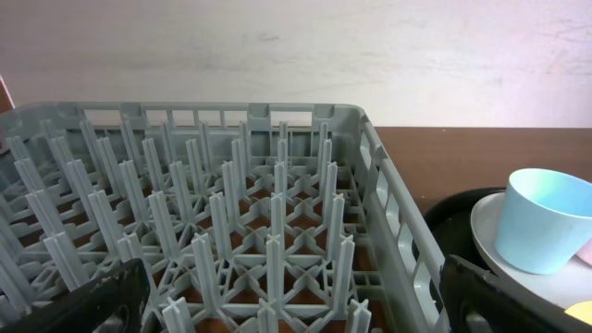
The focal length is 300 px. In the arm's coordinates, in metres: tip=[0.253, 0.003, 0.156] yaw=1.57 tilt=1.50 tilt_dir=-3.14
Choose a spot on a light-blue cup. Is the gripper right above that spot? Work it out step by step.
Light-blue cup: pixel (546, 218)
Going straight down, the gripper lands: below the image
Error right in the image ≈ 0.226 m
Error up in the image ≈ 0.144 m
Image right, in the arm's axes = (cos(yaw), sin(yaw)) = (cos(1.57), sin(1.57)) = (0.001, 1.000)
Image up, in the arm's axes = (-sin(yaw), cos(yaw)) = (-1.000, 0.001)
Move = error right · image right + error up · image up = 0.226 · (0.001, 1.000) + 0.144 · (-1.000, 0.001) = (-0.144, 0.226) m
Goal = tip + move = (0.253, 0.003) + (-0.144, 0.226) = (0.109, 0.229) m
Distance to move = √((-0.144)² + 0.226²) = 0.268 m
Lined up (within 0.02 m)? 0.268 ≥ 0.02, so no
